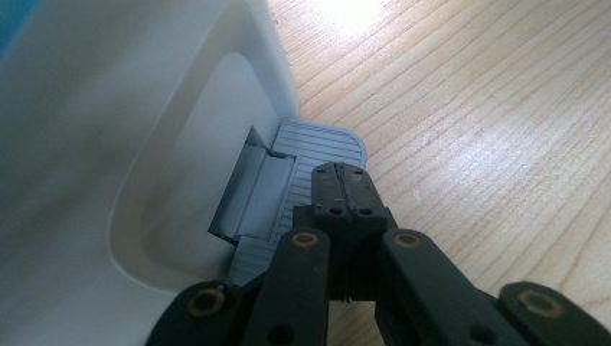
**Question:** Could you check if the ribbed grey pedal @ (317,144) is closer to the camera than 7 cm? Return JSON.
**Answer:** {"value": false}

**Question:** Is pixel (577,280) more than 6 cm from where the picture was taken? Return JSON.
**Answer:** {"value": true}

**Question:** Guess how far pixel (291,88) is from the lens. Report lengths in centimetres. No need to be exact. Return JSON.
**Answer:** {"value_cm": 13}

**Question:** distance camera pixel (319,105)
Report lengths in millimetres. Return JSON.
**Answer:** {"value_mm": 153}

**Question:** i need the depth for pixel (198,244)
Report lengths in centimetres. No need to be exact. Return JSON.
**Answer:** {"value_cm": 10}

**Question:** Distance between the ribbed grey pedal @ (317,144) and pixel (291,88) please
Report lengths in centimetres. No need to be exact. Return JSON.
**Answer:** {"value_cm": 3}

